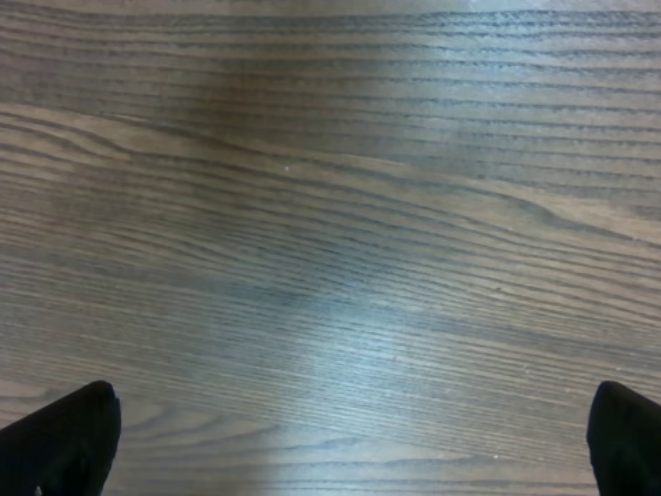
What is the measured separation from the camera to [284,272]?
222 millimetres

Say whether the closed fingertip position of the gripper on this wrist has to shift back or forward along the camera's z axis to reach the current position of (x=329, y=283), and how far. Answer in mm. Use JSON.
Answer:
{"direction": "forward", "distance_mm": 127}

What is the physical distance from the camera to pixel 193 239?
219 millimetres

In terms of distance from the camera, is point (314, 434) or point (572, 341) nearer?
point (572, 341)

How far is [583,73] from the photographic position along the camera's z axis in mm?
176

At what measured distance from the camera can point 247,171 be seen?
0.203 meters

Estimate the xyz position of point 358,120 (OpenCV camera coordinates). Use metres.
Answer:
(0.012, -0.054, 0.190)

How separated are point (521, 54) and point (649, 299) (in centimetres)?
13.6

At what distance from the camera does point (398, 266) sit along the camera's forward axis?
8.51 inches

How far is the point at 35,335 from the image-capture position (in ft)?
0.818

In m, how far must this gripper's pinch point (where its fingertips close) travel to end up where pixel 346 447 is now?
0.191

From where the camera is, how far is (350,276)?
22.0cm

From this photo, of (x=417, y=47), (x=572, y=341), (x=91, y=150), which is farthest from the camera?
(x=572, y=341)

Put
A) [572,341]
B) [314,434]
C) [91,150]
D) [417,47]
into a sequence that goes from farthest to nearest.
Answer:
1. [314,434]
2. [572,341]
3. [91,150]
4. [417,47]

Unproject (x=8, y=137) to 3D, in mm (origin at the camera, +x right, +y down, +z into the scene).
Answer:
(-145, -50, 205)

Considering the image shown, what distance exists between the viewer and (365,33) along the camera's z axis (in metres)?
0.177

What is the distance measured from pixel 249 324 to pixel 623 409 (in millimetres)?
185

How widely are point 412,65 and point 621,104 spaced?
0.088 m

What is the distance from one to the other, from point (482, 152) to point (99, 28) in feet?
0.546

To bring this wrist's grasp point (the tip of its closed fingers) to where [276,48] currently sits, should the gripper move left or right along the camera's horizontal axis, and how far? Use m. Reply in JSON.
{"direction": "left", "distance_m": 0.024}

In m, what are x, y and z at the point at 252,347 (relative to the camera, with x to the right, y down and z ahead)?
(-0.042, 0.054, 0.242)

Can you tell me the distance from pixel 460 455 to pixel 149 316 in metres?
0.196

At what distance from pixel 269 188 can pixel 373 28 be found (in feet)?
0.263

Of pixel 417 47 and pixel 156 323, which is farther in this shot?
pixel 156 323

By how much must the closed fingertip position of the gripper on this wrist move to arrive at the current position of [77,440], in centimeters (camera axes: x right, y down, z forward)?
(-4.8, 0.1, -1.4)

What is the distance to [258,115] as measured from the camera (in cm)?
19.3
